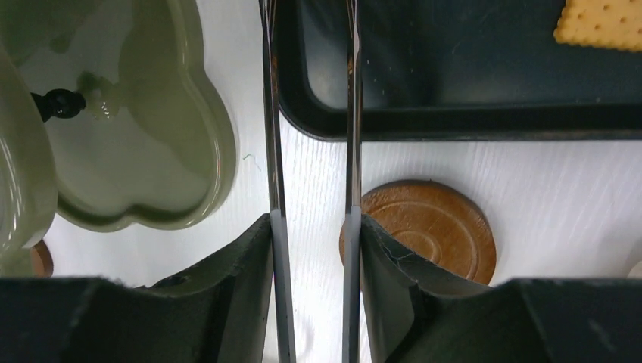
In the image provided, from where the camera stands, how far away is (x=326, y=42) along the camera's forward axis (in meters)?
0.208

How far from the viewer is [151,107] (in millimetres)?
265

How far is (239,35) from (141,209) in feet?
0.620

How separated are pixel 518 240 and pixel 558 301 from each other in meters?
0.216

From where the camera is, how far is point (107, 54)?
0.851 ft

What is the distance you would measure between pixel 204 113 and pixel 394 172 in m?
0.144

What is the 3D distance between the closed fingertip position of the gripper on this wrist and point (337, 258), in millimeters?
129

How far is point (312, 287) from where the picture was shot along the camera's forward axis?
0.290m

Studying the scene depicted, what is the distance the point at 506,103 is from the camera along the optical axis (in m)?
0.190

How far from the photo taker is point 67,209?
0.339 meters

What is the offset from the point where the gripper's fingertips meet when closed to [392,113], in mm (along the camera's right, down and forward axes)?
(48, -61, 59)

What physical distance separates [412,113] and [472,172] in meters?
0.055

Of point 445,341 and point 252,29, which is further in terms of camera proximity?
point 252,29

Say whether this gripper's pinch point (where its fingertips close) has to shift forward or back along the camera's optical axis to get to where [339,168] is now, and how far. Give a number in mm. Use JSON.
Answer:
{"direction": "forward", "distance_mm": 89}

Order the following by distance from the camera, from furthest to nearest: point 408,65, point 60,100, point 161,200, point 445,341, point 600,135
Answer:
point 161,200
point 60,100
point 408,65
point 600,135
point 445,341

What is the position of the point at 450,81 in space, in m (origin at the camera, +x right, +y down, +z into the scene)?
(0.078, -0.061, 0.195)

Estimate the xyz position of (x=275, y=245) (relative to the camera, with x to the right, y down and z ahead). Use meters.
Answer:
(-0.016, 0.023, 0.122)

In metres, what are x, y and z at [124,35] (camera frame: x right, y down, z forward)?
(-0.149, -0.112, 0.248)

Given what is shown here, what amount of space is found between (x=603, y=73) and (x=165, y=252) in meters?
0.372

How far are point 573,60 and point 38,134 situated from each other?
260mm

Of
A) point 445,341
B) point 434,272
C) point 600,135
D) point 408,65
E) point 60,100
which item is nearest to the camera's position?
point 445,341

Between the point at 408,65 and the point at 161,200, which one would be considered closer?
the point at 408,65

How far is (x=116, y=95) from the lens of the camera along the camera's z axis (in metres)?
0.273

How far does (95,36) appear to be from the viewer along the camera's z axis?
0.257 m

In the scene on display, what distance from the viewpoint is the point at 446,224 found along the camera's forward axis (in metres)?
0.220

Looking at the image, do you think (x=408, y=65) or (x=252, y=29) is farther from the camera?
(x=252, y=29)

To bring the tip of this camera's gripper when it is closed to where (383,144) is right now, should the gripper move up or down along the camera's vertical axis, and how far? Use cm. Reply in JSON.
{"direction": "up", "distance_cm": 4.3}
